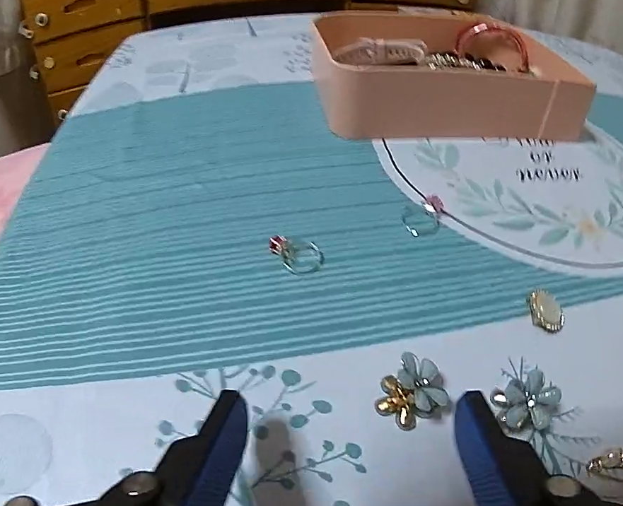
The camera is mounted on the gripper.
Of the surface at [391, 254] and the surface at [322, 374], the one sitting further away is the surface at [391, 254].
Of the surface at [85, 18] and the surface at [583, 334], the one sitting further away is the surface at [85, 18].
Of the surface at [289, 257] and the surface at [26, 92], the more distant from the viewpoint is the surface at [26, 92].
The surface at [614, 92] is at a depth of 352 mm.
